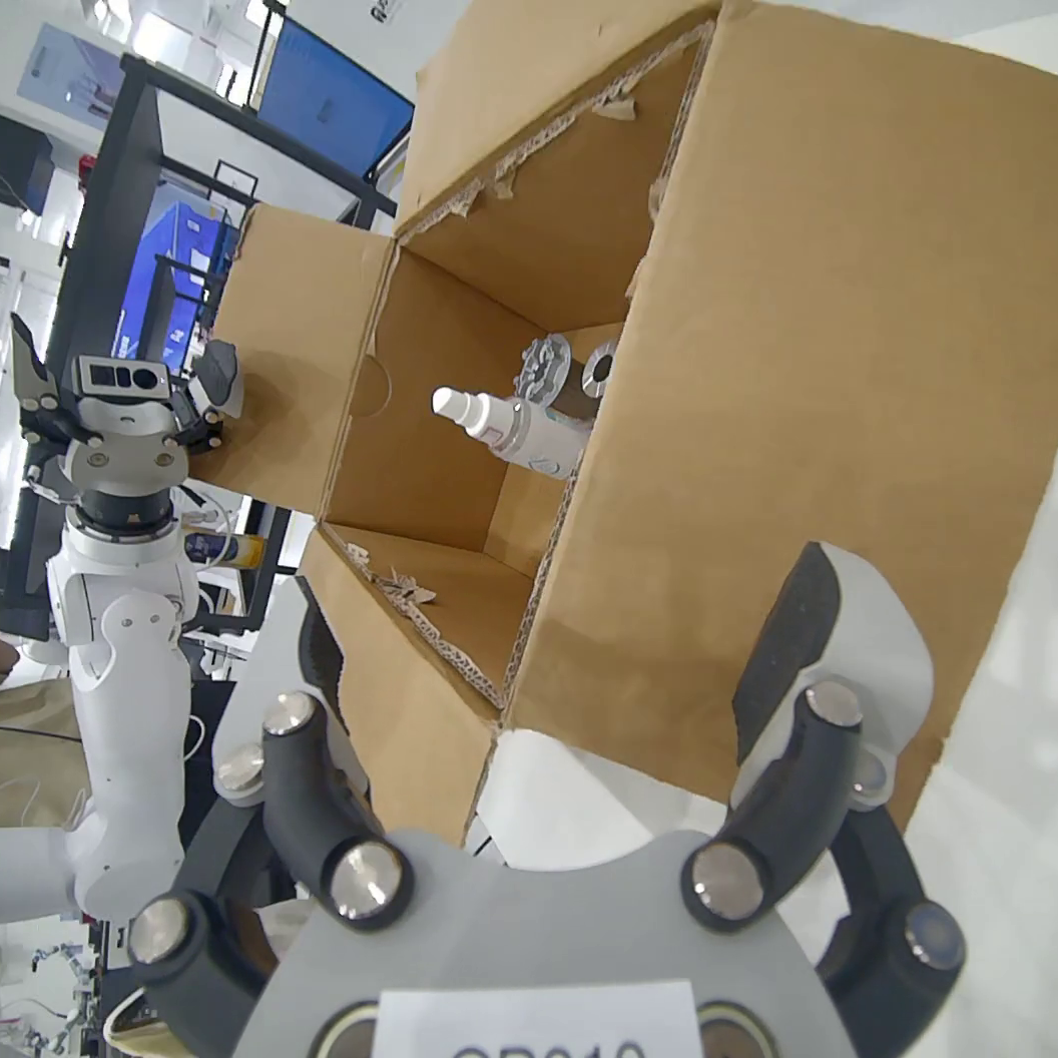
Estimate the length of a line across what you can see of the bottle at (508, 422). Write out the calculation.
Real size ≈ 4.0 cm
Edges: (496, 457), (517, 397)
Size in pixels = sqrt((517 - 496)^2 + (457 - 397)^2) = 64 px
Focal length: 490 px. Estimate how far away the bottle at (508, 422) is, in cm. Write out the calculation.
Distance = focal length * real size / size in pixels = 490 * 4.0 / 64 = 30.6 cm
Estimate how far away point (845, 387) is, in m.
0.144
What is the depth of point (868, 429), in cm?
14.5
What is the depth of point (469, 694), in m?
0.186
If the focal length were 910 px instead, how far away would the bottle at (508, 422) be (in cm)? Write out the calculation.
Distance = focal length * real size / size in pixels = 910 * 4.0 / 64 = 56.9 cm
